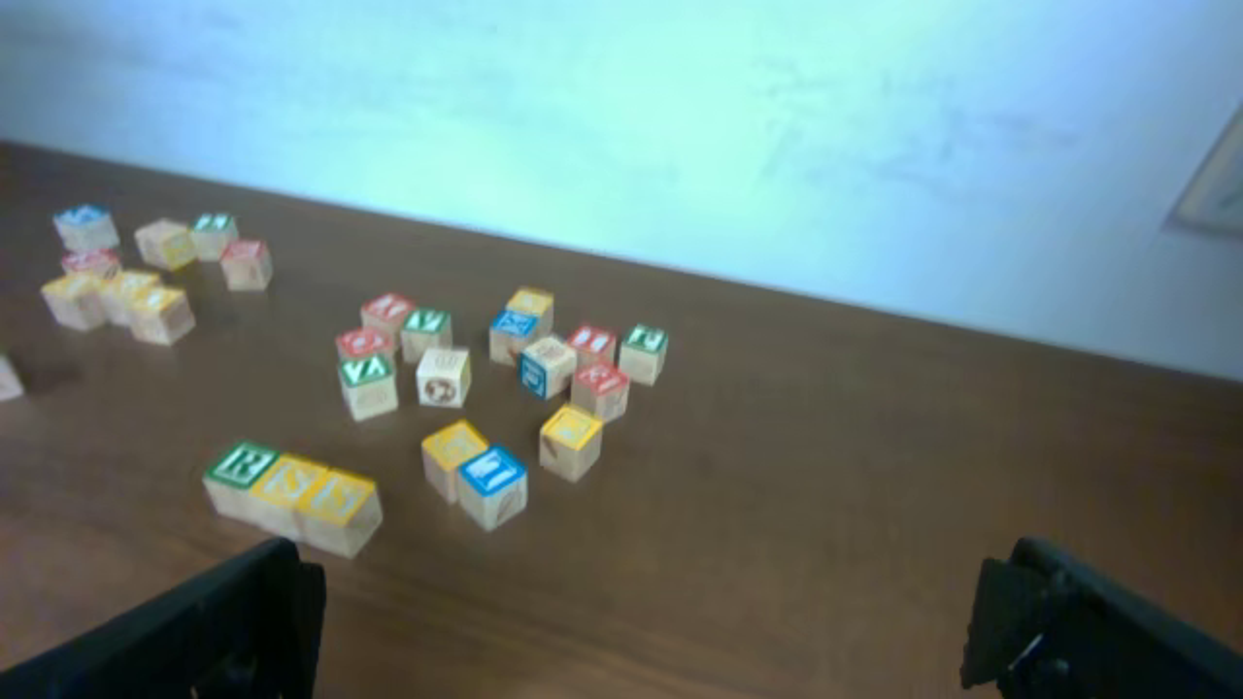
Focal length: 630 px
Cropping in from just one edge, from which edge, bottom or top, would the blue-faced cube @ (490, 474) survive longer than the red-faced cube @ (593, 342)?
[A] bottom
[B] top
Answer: B
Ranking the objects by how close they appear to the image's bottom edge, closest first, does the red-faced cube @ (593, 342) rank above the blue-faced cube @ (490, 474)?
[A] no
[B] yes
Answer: A
